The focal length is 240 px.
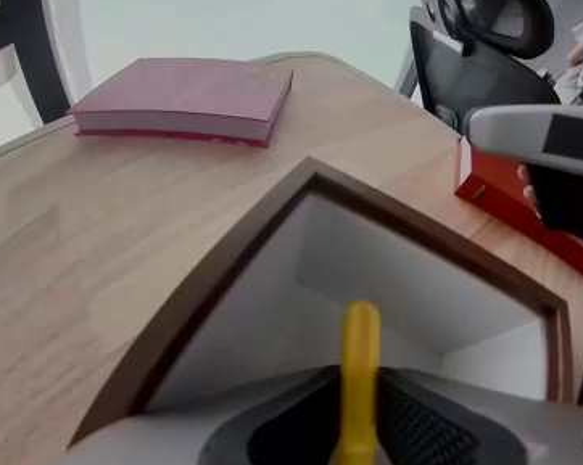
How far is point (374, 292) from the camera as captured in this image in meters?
0.119

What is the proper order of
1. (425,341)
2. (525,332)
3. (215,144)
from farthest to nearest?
(215,144) → (425,341) → (525,332)

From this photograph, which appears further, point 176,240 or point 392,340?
point 176,240

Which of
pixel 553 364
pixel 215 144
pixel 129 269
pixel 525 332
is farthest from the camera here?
pixel 215 144

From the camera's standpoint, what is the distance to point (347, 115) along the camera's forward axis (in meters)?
0.308

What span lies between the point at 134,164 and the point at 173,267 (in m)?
0.125

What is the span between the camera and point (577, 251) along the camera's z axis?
6.63 inches

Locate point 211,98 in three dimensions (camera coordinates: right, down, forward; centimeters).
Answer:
(-8.6, -13.5, 23.8)

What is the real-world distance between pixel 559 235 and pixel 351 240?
0.296 meters

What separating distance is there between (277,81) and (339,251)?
0.844ft

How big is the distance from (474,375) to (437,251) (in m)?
0.078

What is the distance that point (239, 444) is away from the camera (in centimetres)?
4.4

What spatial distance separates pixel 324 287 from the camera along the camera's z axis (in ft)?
0.482

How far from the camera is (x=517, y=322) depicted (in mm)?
71

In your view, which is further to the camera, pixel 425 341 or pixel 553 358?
pixel 425 341

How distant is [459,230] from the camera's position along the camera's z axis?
202 mm

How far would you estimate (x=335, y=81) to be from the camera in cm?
37.9

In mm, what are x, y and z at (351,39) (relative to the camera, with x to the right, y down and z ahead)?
(222, -876, 920)

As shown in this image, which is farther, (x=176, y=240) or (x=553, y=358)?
(x=176, y=240)

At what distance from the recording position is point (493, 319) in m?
0.079

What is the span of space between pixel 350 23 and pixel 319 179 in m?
1.183

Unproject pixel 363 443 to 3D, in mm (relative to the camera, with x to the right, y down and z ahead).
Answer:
(29, 102, 89)

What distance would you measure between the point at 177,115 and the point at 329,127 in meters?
0.165
